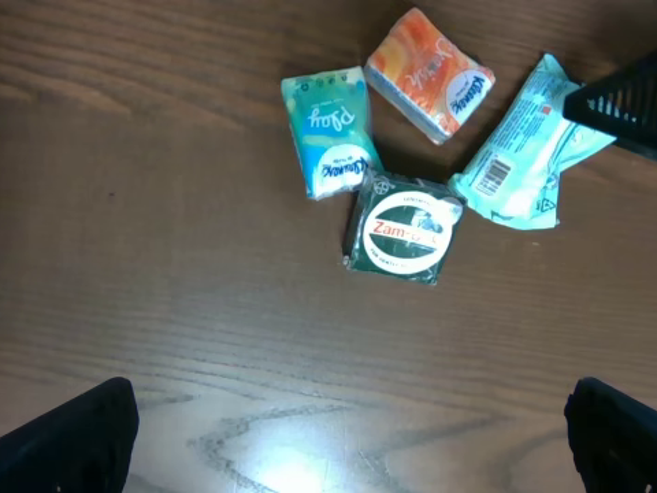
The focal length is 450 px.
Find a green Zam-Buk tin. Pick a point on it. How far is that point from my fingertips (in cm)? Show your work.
Where the fingertips would meet: at (346, 405), depth ≈ 9.5 cm
Green Zam-Buk tin: at (408, 210), depth ≈ 27.5 cm
Ahead = object depth - fingertip depth = 27.5 - 9.5 = 18.0 cm
Right of the fingertips ≈ 3.6 cm
Down from the fingertips ≈ -5.7 cm
Total distance = √(ahead² + right² + down²) = √(18.0² + 3.6² + (-5.7)²) = 19.2 cm
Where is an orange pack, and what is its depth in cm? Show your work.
Position in the image: (435, 84)
Opposite edges: (384, 39), (470, 113)
Span in pixels = √((470 - 384)² + (113 - 39)²) = 113 px
Actual span ≈ 7.3 cm
Distance = focal length × actual span / span in pixels = 450 × 7.3 / 113 = 29.1 cm
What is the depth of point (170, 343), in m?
0.295
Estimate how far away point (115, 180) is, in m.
0.291
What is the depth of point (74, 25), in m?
0.287
